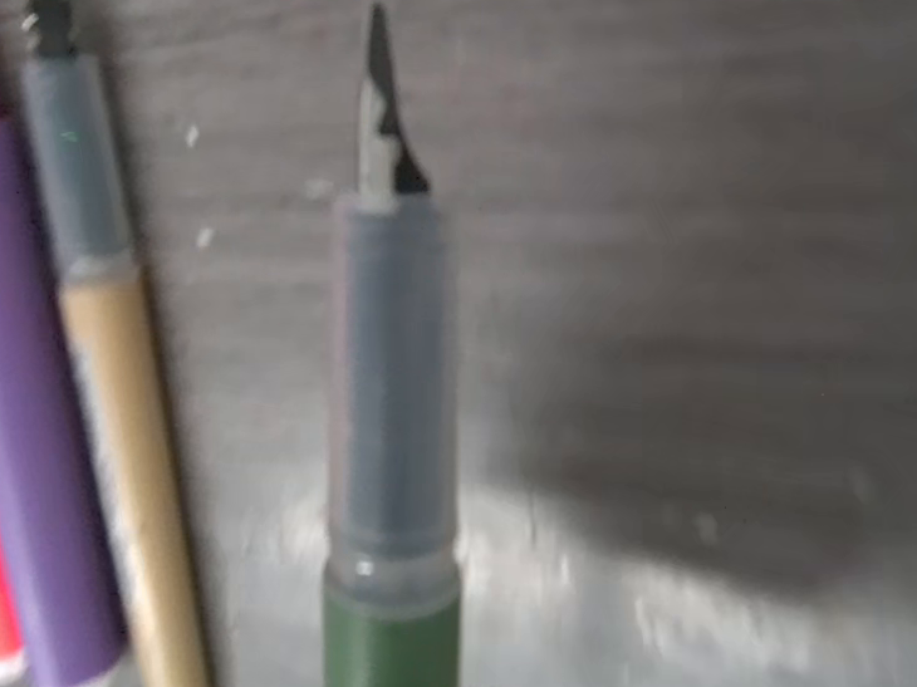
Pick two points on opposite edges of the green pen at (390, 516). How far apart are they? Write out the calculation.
Physical size ≈ 1.1 cm
Edge pixels: (329, 516), (455, 516)
Size in the image = 455 − 329 = 126 px
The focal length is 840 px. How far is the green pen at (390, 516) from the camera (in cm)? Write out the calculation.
Distance from the camera = focal length × physical size / size in the image = 840 × 1.1 / 126 = 7.3 cm
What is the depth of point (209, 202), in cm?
12.2
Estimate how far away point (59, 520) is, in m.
0.140
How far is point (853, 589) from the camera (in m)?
0.099
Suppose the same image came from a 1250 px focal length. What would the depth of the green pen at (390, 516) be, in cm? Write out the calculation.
Distance from the camera = focal length × physical size / size in the image = 1250 × 1.1 / 126 = 10.9 cm
